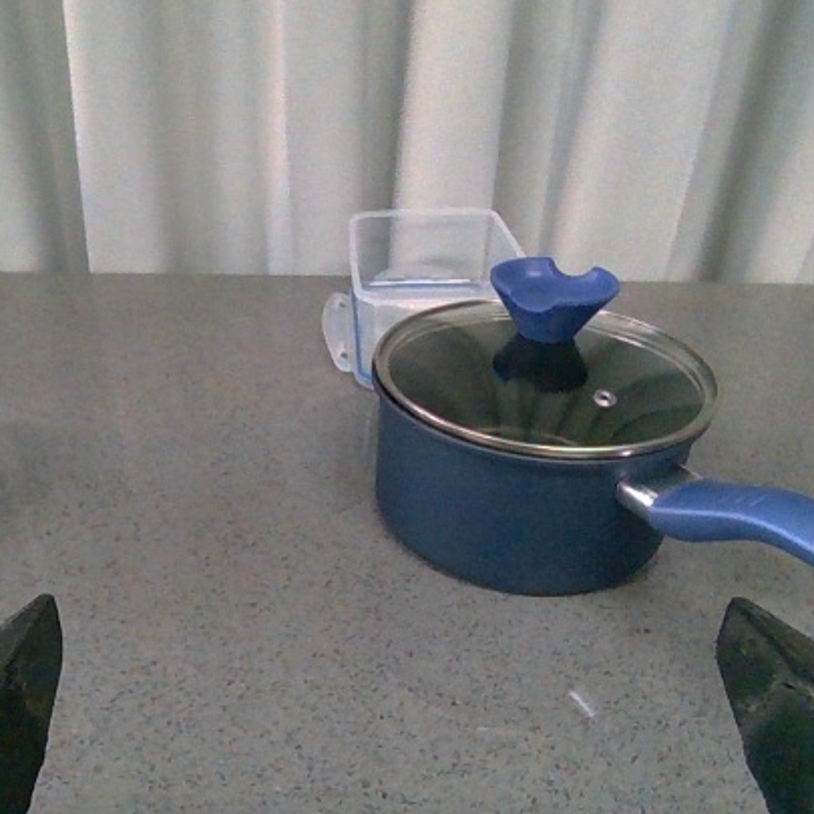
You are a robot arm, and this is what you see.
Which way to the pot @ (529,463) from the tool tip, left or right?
right
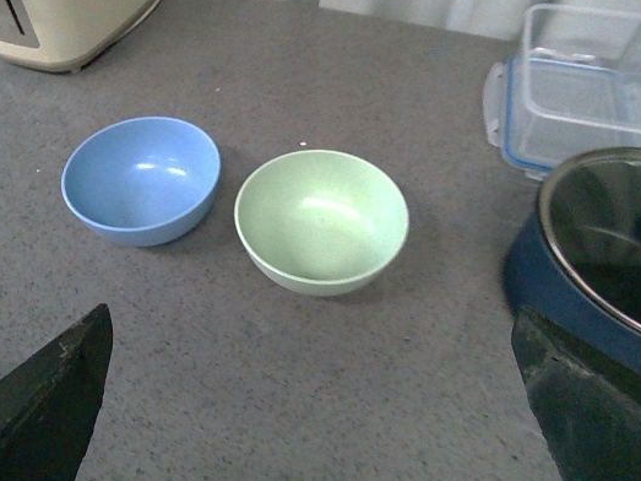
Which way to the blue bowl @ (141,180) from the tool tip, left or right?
left
